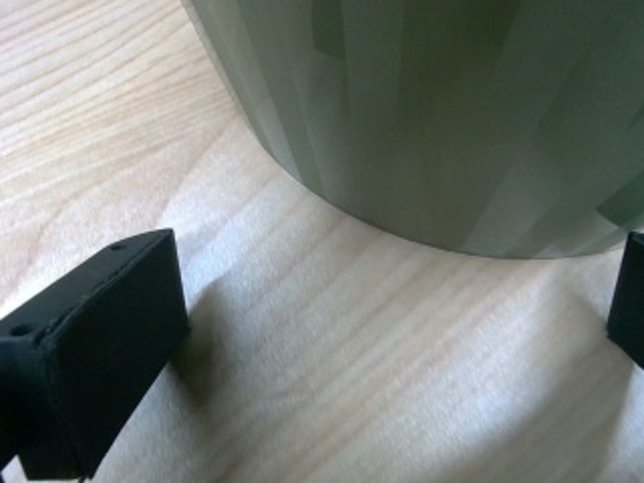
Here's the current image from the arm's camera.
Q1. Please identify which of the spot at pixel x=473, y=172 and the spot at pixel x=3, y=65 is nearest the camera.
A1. The spot at pixel x=473, y=172

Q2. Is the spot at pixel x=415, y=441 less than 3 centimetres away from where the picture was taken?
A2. No

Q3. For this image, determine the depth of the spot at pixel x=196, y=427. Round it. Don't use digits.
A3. Nine centimetres

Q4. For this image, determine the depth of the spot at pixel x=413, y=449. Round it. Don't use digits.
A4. Eight centimetres

